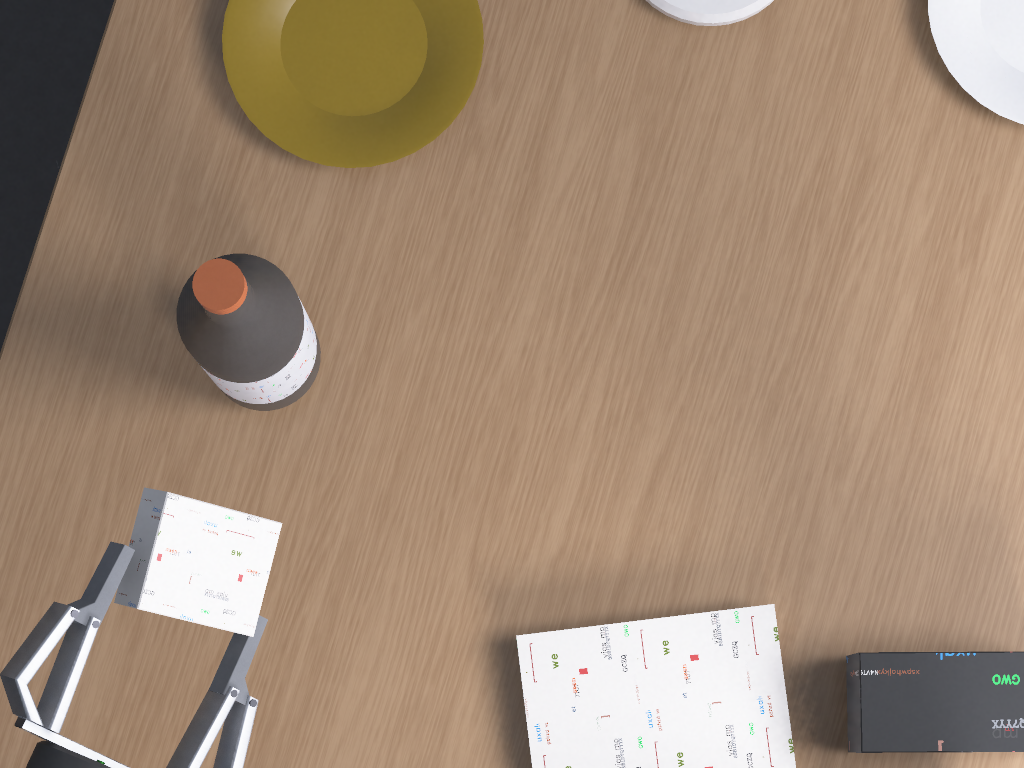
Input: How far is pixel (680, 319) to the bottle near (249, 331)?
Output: 0.36 m
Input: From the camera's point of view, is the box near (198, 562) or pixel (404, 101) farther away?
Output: pixel (404, 101)
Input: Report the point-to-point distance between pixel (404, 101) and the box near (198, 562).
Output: 0.44 m
